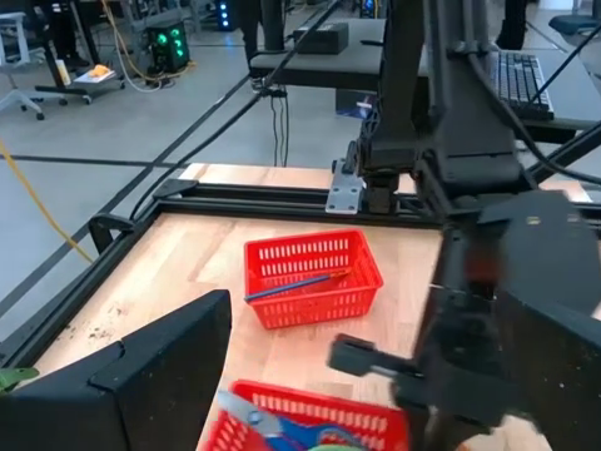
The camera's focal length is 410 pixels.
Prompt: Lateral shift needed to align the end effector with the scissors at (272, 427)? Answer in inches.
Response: left by 2.0 inches

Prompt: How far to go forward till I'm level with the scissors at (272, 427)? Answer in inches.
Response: approx. 6.3 inches

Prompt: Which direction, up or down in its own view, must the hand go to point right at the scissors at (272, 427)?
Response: down

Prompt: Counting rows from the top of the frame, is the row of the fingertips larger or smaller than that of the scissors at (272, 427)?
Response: smaller

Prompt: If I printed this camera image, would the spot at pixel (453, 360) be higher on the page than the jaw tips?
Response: no

